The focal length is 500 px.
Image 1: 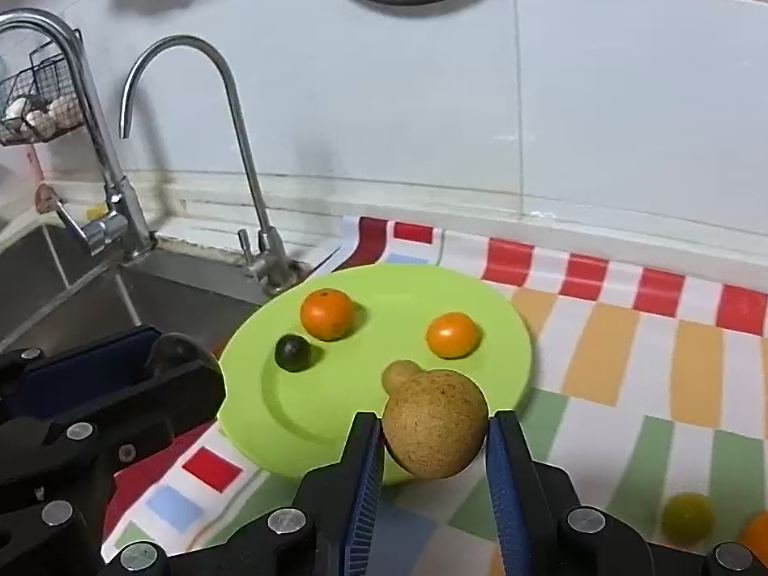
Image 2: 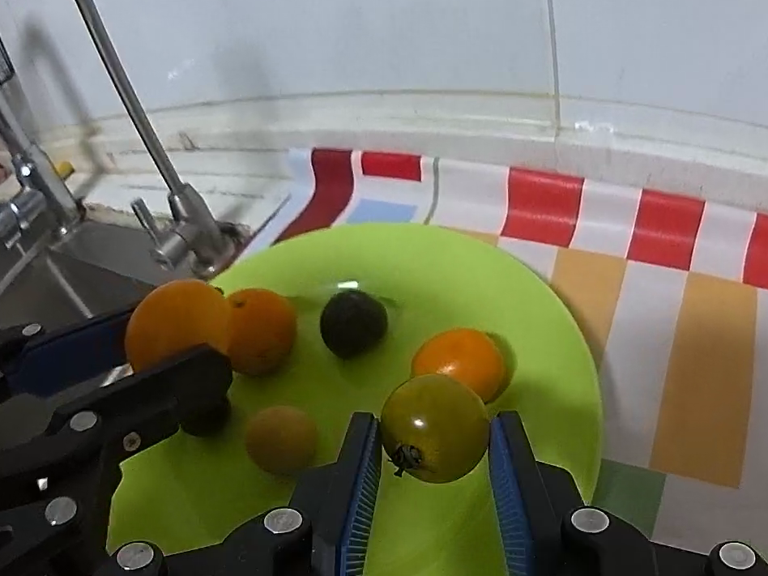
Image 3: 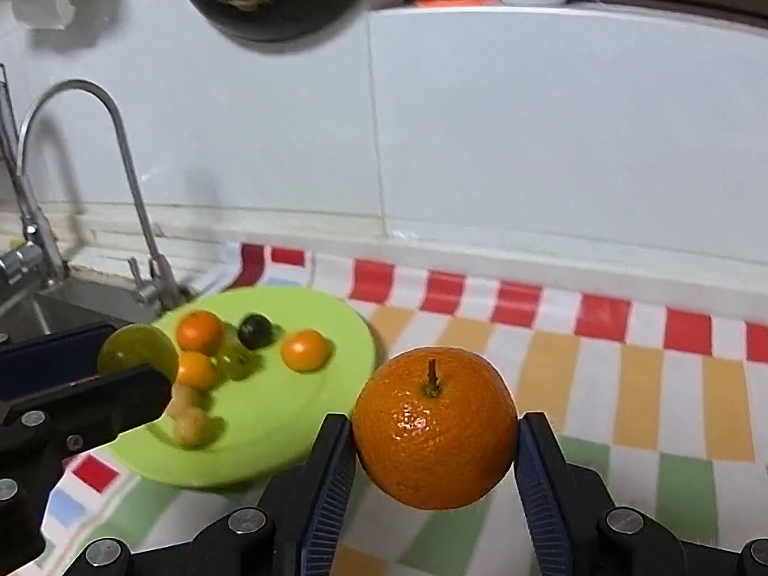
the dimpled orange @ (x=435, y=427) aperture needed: 3.8 cm
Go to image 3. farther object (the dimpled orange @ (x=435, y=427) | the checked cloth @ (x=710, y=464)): the checked cloth
